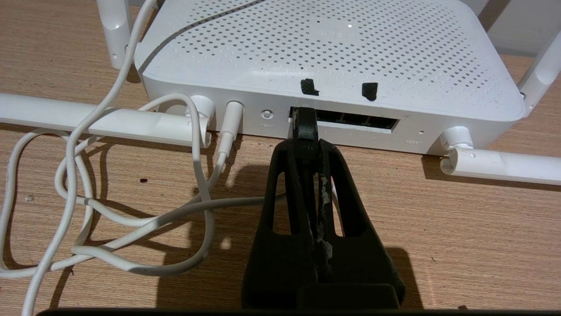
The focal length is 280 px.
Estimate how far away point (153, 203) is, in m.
0.137
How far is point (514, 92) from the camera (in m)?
0.152
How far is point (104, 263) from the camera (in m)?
0.121
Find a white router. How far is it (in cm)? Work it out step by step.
Location: (388, 62)
Edges: (134, 55), (542, 96)
Apparent size = √((542 − 134)² + (96 − 55)²) = 410 px
True size ≈ 22.2 cm
Distance = focal length × true size ÷ apparent size = 280 × 22.2 ÷ 410 = 15.2 cm
